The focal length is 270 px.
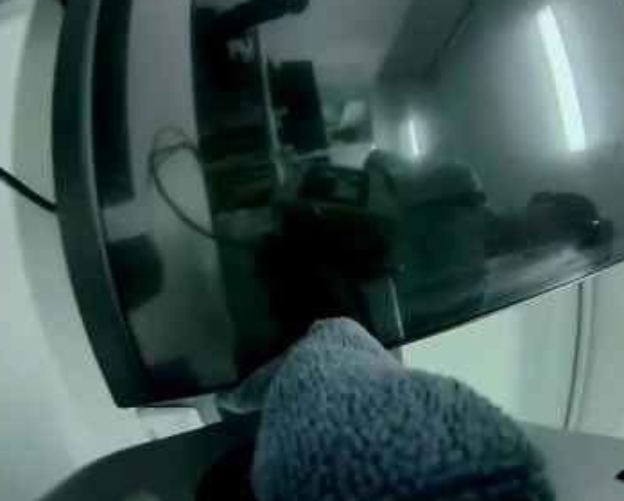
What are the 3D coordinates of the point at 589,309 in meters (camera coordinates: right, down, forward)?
(0.832, 0.177, 0.555)

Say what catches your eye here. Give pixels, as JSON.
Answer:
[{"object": "big dark glossy computer monitor", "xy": [357, 108]}, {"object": "fluffy blue-grey cloth", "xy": [391, 453]}]

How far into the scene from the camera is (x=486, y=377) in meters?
0.56

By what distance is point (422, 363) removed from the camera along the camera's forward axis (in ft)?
1.75

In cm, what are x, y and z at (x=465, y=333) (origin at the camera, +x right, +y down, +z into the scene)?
(34.7, 19.1, 54.0)

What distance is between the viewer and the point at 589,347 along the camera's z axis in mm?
569

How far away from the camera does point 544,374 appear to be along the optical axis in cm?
58.5

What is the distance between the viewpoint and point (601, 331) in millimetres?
535

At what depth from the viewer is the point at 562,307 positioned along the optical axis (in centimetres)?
57.4

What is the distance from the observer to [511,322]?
55.4 cm

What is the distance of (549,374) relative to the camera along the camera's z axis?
588mm
